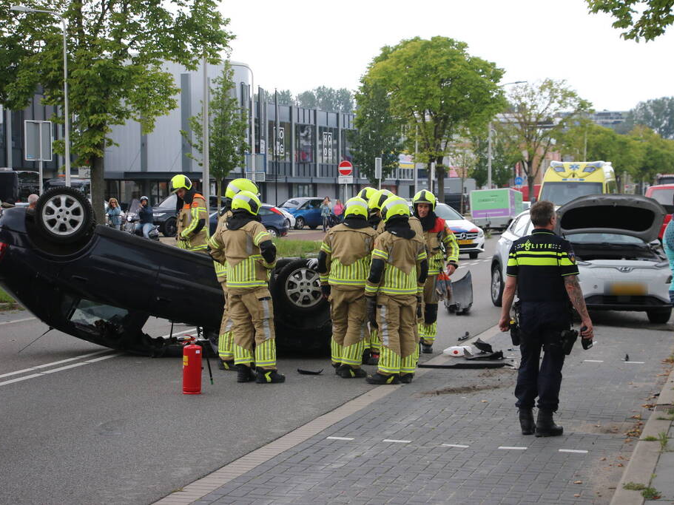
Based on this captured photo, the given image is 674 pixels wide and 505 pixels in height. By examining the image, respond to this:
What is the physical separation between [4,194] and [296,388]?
3017cm

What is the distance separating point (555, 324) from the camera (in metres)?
6.73

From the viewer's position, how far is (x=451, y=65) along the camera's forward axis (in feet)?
148

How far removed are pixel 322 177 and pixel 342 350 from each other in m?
67.6

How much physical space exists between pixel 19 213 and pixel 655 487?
7000mm

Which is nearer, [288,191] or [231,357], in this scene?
[231,357]

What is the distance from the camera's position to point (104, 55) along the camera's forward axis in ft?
88.1

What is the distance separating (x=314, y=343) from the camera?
10.2 metres

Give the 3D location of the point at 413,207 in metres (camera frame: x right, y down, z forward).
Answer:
(0.92, -0.54, 11.16)

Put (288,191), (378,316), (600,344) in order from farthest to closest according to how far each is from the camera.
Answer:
(288,191), (600,344), (378,316)

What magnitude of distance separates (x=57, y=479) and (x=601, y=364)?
6.28m

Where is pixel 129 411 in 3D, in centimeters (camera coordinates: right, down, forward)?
(-172, 132, 774)

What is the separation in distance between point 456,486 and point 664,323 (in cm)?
918

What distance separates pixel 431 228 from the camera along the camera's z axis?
10.8m

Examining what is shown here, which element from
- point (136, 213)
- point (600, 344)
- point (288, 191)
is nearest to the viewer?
point (600, 344)

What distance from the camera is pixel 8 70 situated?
26463 mm

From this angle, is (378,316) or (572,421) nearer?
(572,421)

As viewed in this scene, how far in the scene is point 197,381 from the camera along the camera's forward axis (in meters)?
8.39

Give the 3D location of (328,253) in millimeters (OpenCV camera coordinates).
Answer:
(-79, 14, 9117)

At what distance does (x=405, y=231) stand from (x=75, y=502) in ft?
14.5

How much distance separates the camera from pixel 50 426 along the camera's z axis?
23.6 feet

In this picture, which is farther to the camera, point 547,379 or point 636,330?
point 636,330

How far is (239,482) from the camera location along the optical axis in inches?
226
